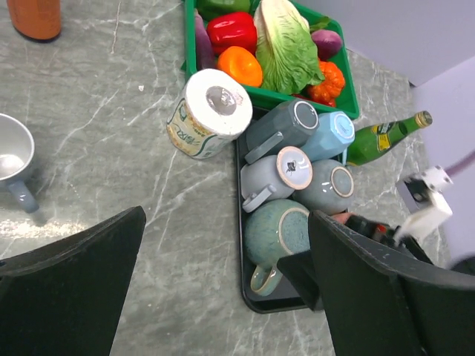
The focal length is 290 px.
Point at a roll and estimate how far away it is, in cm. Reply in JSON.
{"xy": [213, 111], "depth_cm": 38.5}
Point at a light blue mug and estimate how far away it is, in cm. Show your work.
Position in the image: (276, 233)
Opposite edges: (275, 200), (277, 284)
Span in the image = √((277 − 275)² + (284 − 200)²) = 84 px
True span ≈ 11.6 cm
Depth = focal length × true span / span in the image = 290 × 11.6 / 84 = 40.0 cm
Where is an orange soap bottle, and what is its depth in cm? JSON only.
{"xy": [35, 18], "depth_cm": 35.6}
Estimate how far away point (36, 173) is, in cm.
35.1
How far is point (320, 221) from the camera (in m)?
0.131
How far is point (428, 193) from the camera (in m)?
0.269
